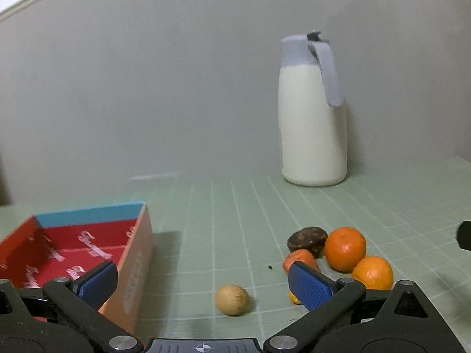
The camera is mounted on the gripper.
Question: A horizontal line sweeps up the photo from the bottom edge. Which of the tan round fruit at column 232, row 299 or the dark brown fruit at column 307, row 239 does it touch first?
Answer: the tan round fruit

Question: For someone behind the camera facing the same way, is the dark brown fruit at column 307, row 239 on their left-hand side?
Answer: no

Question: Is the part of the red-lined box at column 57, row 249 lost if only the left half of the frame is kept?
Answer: no

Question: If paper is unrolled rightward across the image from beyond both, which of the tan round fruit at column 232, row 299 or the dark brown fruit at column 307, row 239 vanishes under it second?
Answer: the dark brown fruit

